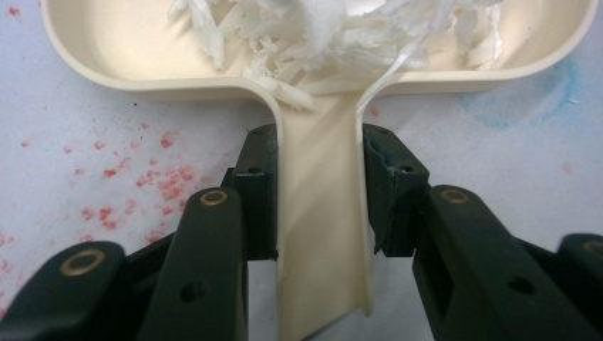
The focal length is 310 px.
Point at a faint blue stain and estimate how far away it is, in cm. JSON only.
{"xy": [531, 100], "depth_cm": 11.1}
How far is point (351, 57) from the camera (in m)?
0.088
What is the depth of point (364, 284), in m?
0.096
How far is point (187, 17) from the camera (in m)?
0.109
